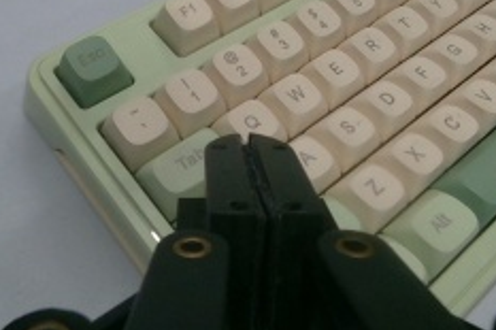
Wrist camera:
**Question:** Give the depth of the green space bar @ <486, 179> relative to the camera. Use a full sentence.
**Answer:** Measured from the camera, the green space bar @ <486, 179> is 13.6 centimeters away.

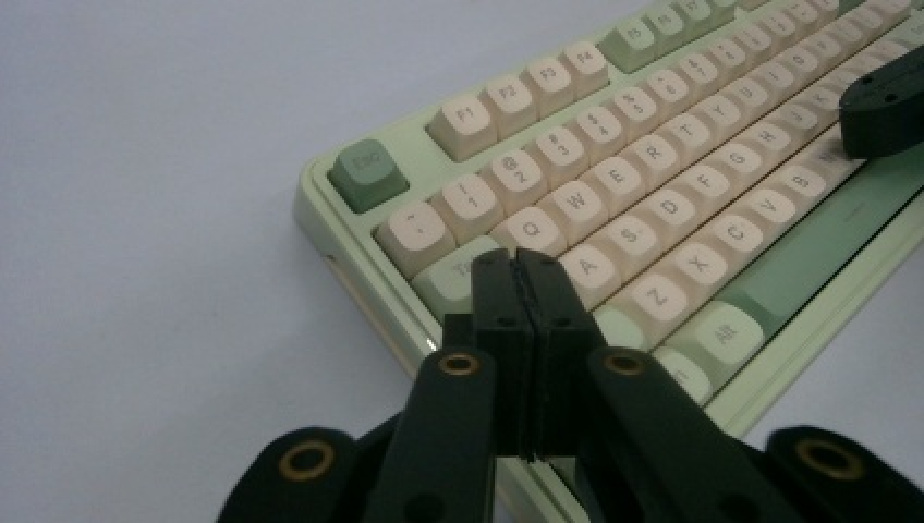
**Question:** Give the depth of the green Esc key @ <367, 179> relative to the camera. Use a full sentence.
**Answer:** Measured from the camera, the green Esc key @ <367, 179> is 14.0 centimeters away.

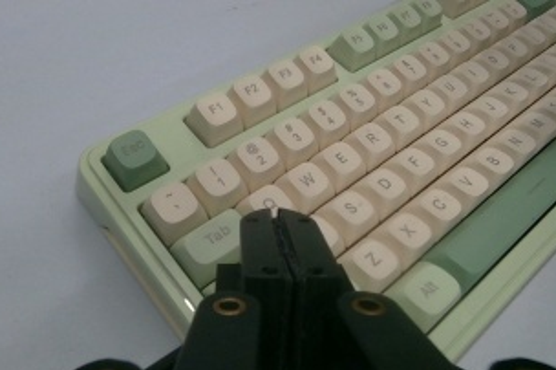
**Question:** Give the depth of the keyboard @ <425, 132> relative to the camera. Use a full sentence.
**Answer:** Measured from the camera, the keyboard @ <425, 132> is 17.5 centimeters away.

